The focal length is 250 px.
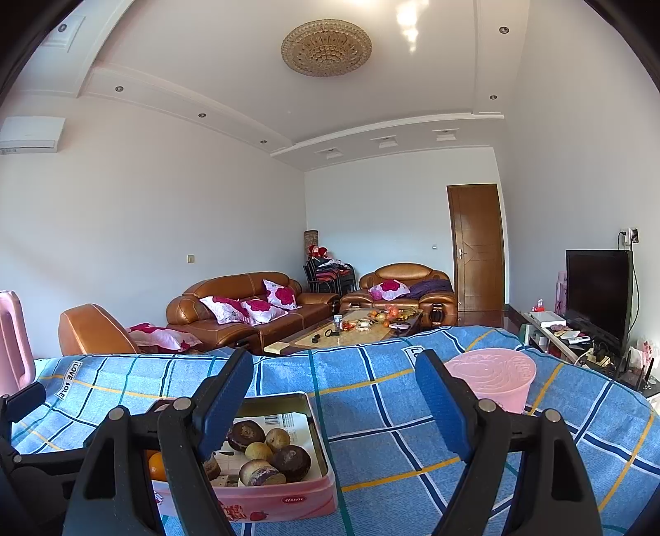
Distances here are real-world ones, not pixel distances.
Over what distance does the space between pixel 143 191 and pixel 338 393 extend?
270.5 centimetres

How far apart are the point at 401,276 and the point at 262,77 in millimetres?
3233

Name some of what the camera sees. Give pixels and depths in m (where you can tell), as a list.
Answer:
- pink bucket [491, 377]: 0.196 m
- tin [289, 501]

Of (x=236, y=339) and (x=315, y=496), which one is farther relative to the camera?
(x=236, y=339)

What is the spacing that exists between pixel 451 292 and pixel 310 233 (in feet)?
9.004

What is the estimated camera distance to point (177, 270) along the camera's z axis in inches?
91.76

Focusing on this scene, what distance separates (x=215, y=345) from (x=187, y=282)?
113.0cm

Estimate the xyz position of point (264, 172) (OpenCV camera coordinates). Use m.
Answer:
(-1.085, -1.770, 3.654)

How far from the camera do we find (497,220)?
346.4 centimetres

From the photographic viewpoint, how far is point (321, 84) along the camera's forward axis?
2.128 m

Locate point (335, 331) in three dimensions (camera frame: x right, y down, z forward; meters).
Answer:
(0.019, 0.336, 1.781)

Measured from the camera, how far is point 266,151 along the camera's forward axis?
361.4 cm

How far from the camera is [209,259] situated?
107.98 inches

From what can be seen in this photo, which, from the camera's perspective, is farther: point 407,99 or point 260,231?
point 260,231

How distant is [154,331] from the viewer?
1.221m

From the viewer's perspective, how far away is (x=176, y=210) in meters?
2.296

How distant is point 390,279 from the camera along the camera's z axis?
3.799 metres

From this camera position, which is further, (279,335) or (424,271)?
(424,271)
